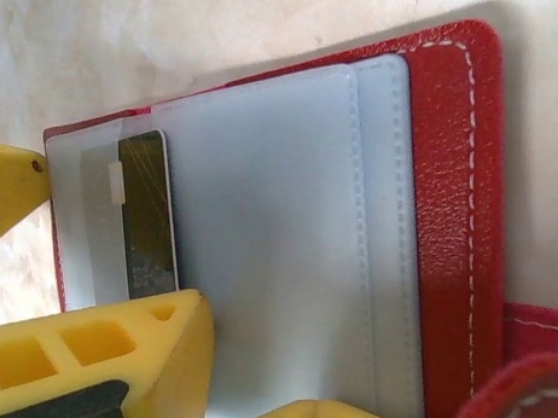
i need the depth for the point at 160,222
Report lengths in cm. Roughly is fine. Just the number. 12
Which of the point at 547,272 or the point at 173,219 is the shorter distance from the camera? point at 547,272
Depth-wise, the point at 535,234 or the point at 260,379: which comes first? point at 535,234
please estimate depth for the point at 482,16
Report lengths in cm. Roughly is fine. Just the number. 7
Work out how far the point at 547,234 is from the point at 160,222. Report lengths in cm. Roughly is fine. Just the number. 8
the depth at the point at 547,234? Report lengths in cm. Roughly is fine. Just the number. 7
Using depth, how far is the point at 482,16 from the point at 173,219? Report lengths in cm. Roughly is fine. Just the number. 8
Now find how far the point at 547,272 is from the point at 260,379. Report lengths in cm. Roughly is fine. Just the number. 6
